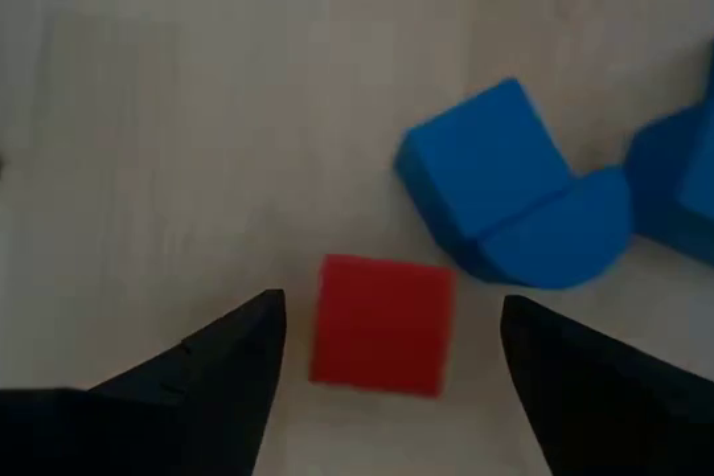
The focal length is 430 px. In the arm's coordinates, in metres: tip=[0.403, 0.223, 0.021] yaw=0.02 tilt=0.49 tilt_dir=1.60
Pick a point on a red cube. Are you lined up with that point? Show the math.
Red cube: pixel (384, 325)
Going straight down, the gripper lands at: (395, 312)
Offset right in the picture: about -0.004 m
Offset up in the picture: about -0.003 m
Picture right, in the arm's axes = (cos(yaw), sin(yaw)) = (cos(0.02), sin(0.02)) = (1.000, 0.020)
Picture up, in the arm's axes = (-sin(yaw), cos(yaw)) = (-0.020, 1.000)
Move = offset right * picture right + offset up * picture up = -0.004 * (1.000, 0.020) + (-0.003) * (-0.020, 1.000) = (-0.004, -0.003) m
New position = tip + move = (0.403, 0.223) + (-0.004, -0.003) = (0.399, 0.220) m
Length of the move = sqrt((-0.004)^2 + (-0.003)^2) = 0.005 m
Lined up (within 0.02 m)? 0.005 < 0.02, so yes
